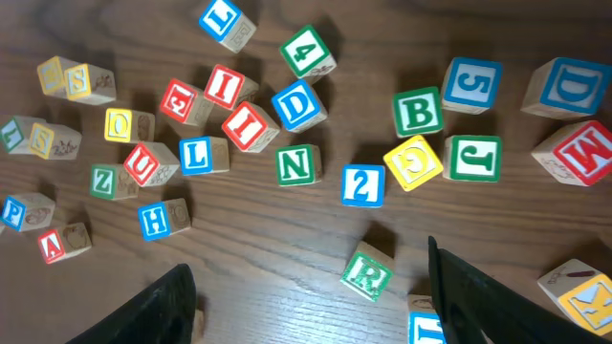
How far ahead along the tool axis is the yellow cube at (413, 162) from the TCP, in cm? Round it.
Approx. 13 centimeters.
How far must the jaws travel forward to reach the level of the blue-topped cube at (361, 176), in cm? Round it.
Approx. 13 centimeters.
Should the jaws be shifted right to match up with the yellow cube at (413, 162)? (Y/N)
Y.
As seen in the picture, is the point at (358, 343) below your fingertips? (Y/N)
Y.
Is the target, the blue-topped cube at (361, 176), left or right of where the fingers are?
Right.
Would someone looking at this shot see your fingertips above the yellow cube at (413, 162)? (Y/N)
N.
